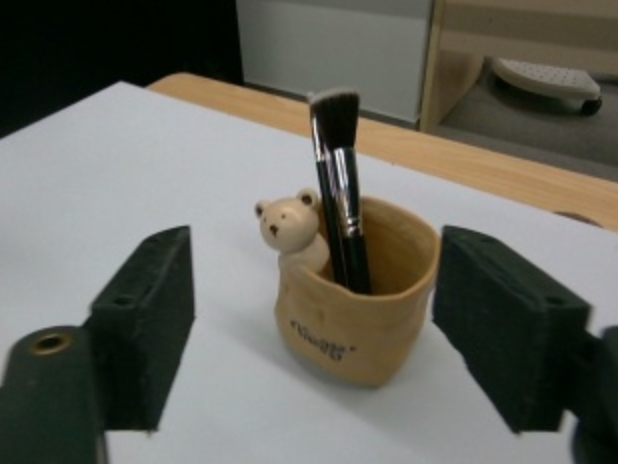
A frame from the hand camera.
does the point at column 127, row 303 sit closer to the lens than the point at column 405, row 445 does Yes.
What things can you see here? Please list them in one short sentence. I can see a tan pot with a small bear figure on it, two brushes standing in the pot, a white tabletop, a wooden edge behind it, and the dark gripper fingers.
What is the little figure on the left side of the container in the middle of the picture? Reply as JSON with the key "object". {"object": "bear figure"}
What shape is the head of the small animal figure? Its head is round, with two small rounded ears on top.
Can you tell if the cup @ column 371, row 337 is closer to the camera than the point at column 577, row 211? Yes.
